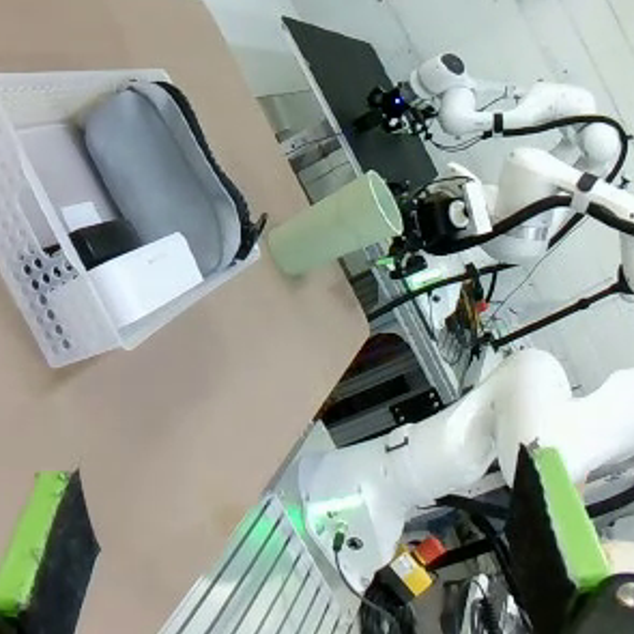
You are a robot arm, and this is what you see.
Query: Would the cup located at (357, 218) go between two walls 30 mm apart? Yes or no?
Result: No
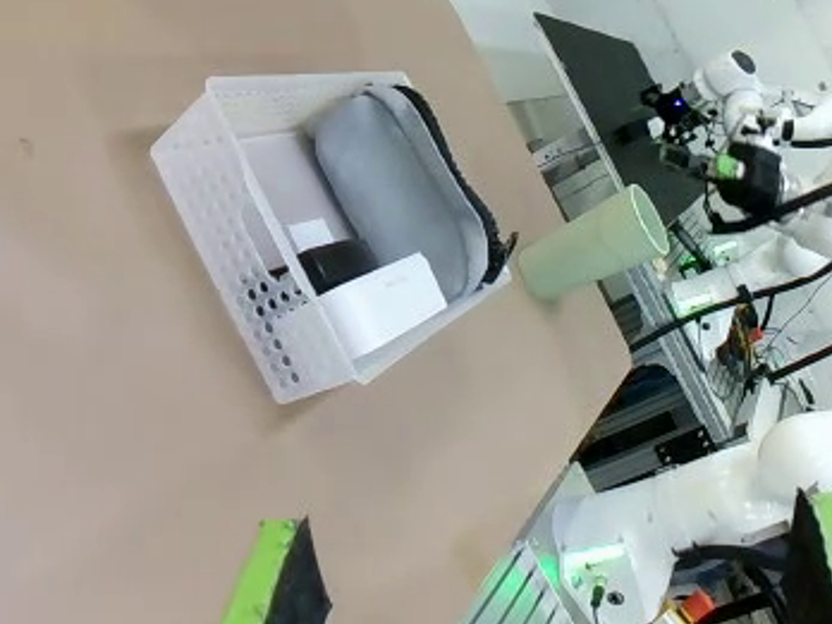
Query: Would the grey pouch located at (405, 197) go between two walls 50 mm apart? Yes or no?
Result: No
